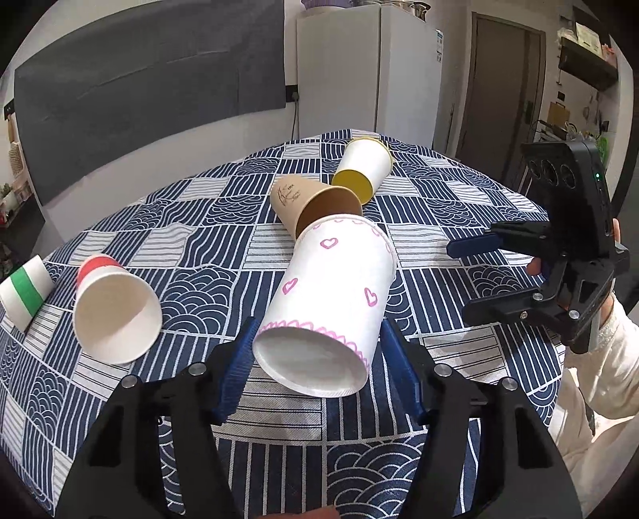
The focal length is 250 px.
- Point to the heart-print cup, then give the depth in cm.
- [332, 303], 10.3cm
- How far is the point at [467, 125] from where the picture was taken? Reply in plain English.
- The point at [467, 125] is at a depth of 212.7cm.
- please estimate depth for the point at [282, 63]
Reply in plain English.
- The z-distance from the camera to the point at [282, 63] is 82.0cm.
